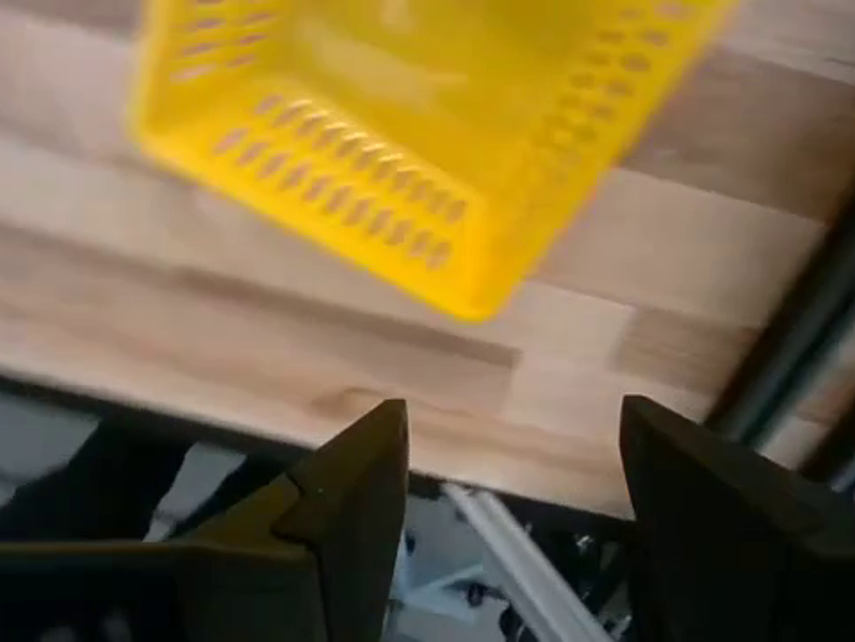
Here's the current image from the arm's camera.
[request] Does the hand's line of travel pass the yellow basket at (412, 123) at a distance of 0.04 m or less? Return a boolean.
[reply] False
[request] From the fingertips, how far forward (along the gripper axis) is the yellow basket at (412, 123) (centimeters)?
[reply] 10.8 cm forward.
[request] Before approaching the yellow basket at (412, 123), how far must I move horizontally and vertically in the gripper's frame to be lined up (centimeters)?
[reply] 2.8 cm left / 5.0 cm up.
